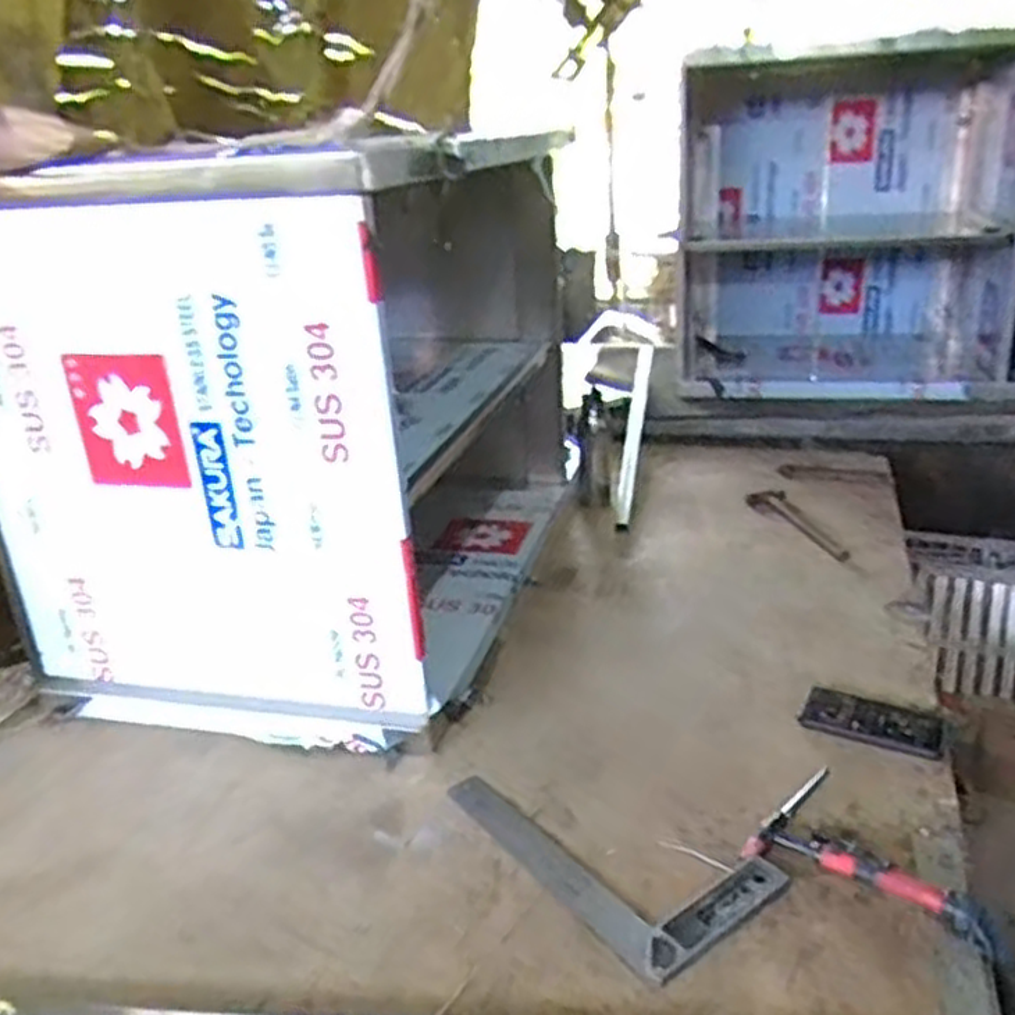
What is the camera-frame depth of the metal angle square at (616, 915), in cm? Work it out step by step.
Opposite edges: (447, 790), (787, 889)
True size across the view ≈ 38.2 cm
Size in the image = √((787 - 447)² + (889 - 790)²) = 354 px
Focal length ≈ 920 px
Depth = focal length · true size / size in the image = 920 · 38.2 / 354 = 99.3 cm
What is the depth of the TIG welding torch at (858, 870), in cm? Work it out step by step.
Opposite edges: (746, 840), (1006, 960)
True size across the view ≈ 29.7 cm
Size in the image = √((1006 - 746)² + (960 - 840)²) = 286 px
Depth = focal length · true size / size in the image = 920 · 29.7 / 286 = 95.5 cm
